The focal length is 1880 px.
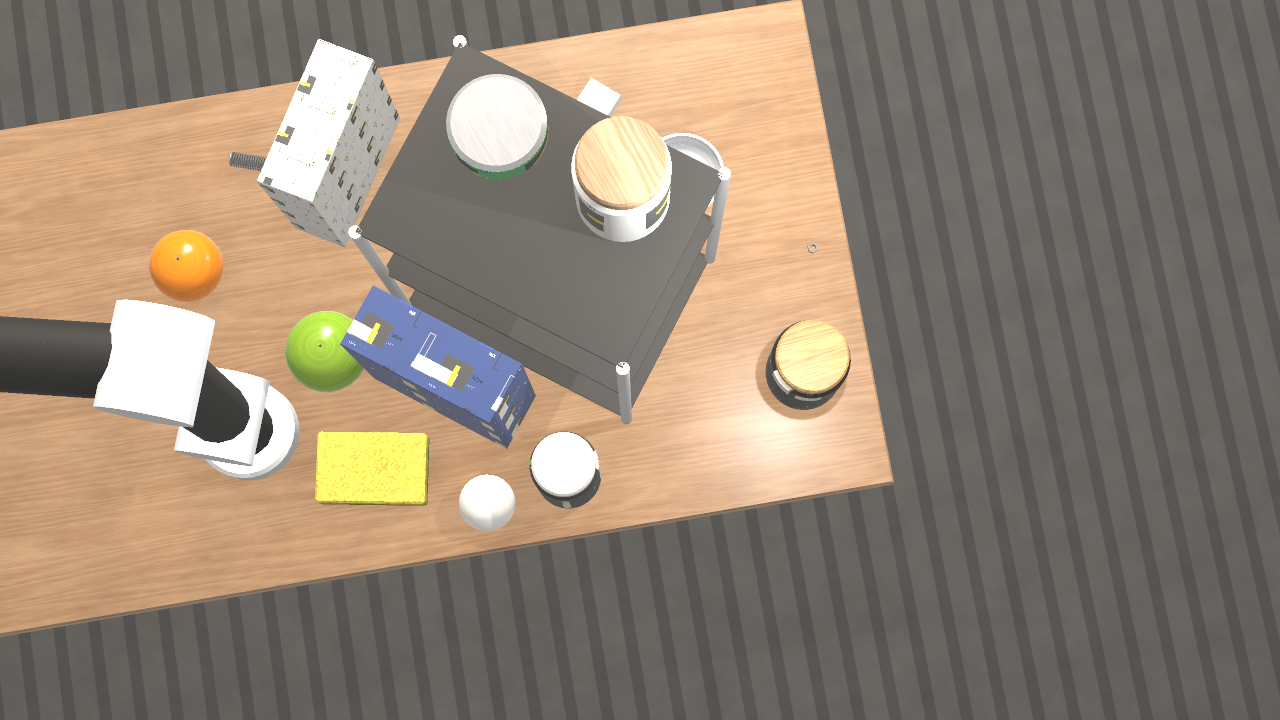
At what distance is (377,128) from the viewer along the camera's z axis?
190.1 cm

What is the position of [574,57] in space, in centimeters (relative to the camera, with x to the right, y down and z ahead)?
(-6.9, -32.1, 199.2)

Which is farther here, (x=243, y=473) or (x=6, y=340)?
(x=243, y=473)

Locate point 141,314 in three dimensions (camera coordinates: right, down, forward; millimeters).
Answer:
(-372, -34, 1400)

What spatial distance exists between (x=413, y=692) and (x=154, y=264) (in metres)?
0.853

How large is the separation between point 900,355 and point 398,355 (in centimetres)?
105.2

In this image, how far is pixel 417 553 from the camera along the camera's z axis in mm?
1913

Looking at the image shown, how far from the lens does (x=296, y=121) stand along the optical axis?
177.3 cm

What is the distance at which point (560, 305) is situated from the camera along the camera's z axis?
1.591m

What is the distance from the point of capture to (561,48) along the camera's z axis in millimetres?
1994

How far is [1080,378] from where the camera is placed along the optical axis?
259.2 cm

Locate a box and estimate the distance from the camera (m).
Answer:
(440, 366), 1.719 m

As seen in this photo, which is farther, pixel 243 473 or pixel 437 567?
pixel 437 567

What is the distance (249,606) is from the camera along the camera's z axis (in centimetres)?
254.6

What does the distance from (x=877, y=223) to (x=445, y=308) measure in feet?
2.873

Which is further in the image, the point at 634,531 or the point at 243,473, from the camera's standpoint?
the point at 634,531

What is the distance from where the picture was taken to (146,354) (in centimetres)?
139.6

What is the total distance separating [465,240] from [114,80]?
4.099ft
